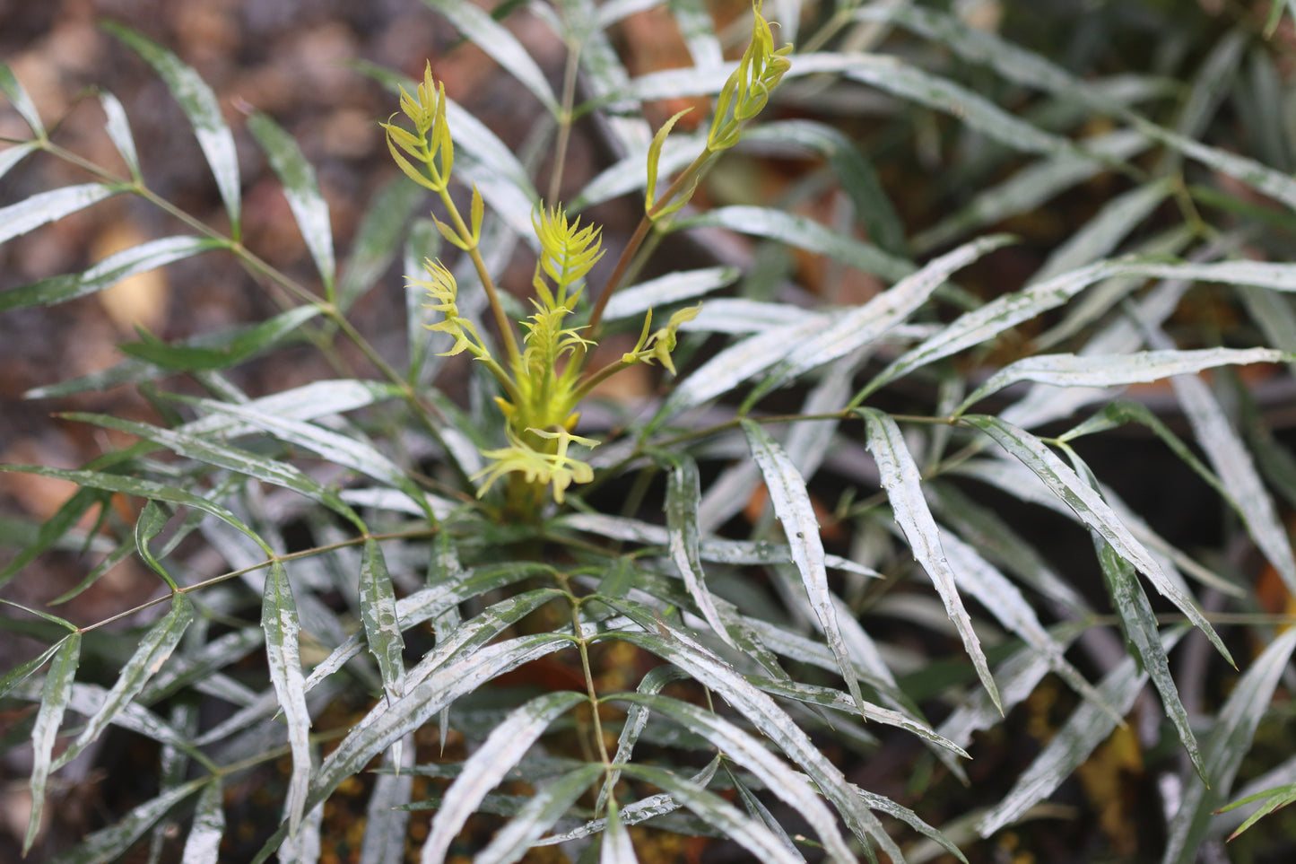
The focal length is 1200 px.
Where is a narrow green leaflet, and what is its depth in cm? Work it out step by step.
Location: (1117, 369)
Opposite edges: (960, 405), (1291, 355)
Apparent size = √((1291 − 960)² + (405 − 355)²) = 335 px
True size ≈ 10.0 cm
Depth = focal length × true size ÷ apparent size = 1200 × 10.0 ÷ 335 = 35.8 cm
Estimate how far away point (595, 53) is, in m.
0.468
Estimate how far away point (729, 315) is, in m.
0.442
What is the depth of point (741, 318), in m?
0.442
